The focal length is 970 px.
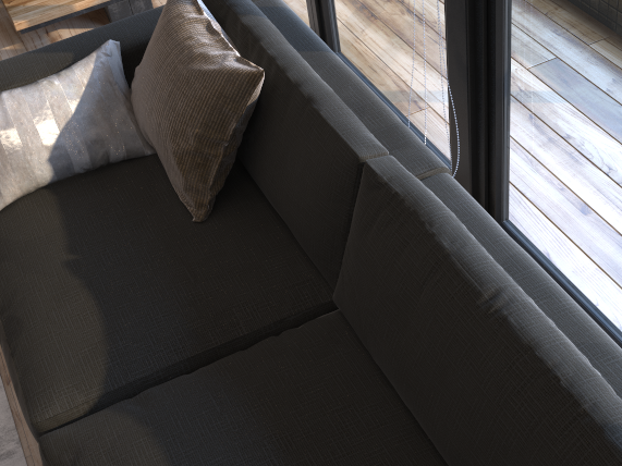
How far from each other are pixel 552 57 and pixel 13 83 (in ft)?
4.37

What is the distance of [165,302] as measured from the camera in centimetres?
212

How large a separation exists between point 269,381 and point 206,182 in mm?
588

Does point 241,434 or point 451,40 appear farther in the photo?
point 451,40

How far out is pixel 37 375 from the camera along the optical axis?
2.03 metres

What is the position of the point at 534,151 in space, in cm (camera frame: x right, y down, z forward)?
(54, -20, 234)

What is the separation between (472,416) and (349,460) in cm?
28

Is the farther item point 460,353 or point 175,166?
point 175,166

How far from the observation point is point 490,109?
95.6 inches

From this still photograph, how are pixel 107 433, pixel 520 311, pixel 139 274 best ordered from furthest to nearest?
1. pixel 139 274
2. pixel 107 433
3. pixel 520 311

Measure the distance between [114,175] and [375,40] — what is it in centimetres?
100

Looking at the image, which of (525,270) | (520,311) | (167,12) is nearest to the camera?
(520,311)

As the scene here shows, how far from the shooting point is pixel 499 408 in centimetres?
151

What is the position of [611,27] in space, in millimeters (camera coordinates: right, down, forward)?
(580, -395, 1873)

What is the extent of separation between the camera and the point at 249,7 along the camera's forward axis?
2.40 metres

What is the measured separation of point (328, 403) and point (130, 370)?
1.45 feet

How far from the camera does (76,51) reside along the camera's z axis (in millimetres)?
2548

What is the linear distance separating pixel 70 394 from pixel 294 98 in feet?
2.59

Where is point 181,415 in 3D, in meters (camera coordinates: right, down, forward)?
(-0.25, 0.36, 1.87)

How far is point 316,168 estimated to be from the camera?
2024 millimetres

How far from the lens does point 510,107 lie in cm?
237

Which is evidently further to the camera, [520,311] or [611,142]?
[611,142]

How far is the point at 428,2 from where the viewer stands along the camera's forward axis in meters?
2.58
